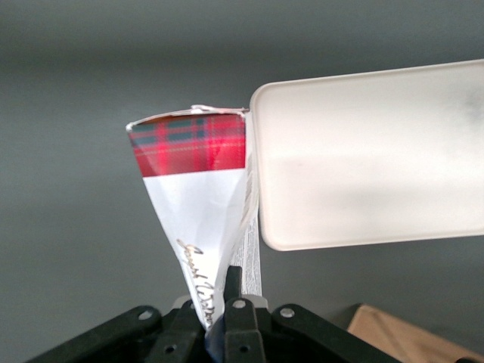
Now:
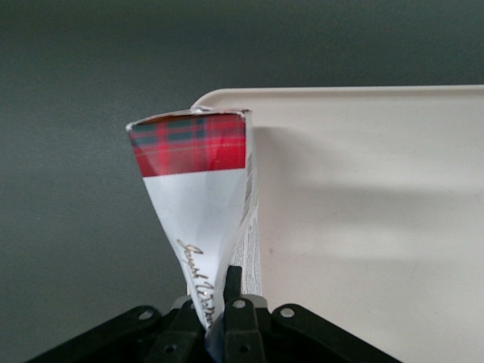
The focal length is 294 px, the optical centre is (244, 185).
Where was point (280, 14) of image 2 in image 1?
[292, 42]
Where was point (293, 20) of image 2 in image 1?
[298, 44]
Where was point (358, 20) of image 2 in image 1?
[332, 41]
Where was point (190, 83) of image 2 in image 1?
[248, 81]
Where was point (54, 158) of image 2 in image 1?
hidden
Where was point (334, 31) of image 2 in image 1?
[320, 48]
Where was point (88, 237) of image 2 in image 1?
hidden
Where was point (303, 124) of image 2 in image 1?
[308, 97]
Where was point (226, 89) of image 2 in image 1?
[267, 83]
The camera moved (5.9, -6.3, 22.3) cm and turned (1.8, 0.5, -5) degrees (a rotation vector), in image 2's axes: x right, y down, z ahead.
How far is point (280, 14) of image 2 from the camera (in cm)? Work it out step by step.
Match in image 1: (292, 42)
Lens distortion: small
With the camera's turn undone = (292, 42) rotated by (-1.8, -0.5, 5) degrees = (300, 58)
Shift in y = 58 - 14 = 44 px
Pixels from centre = 58 - 185 = -127 px
Depth = (focal length · move down - pixels from centre · move ahead) / shift = (294 · (-6.3) - (-127) · 22.3) / 44 = (-1852.2 - (-2832.1)) / 44 = 979.9 / 44 = 22.3 cm
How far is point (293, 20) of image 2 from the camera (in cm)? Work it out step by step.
Match in image 1: (298, 44)
Lens distortion: small
With the camera's turn undone = (298, 44) rotated by (-1.8, -0.5, 5) degrees = (306, 60)
Shift in y = 60 - 20 = 40 px
Pixels from centre = 60 - 185 = -125 px
Depth = (focal length · move down - pixels from centre · move ahead) / shift = (294 · (-6.3) - (-125) · 22.3) / 40 = (-1852.2 - (-2787.5)) / 40 = 935.3 / 40 = 23.4 cm
